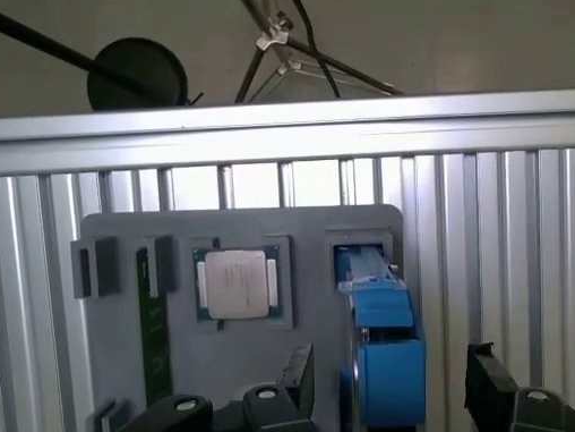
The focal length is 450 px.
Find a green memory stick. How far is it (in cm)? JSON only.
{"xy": [155, 322], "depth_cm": 27.4}
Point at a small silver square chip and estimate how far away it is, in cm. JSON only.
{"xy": [235, 282], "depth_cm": 27.0}
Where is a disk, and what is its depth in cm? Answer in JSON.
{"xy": [391, 380], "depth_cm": 13.3}
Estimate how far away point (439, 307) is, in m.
0.29
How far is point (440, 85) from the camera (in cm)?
107.4
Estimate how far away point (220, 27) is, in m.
1.06
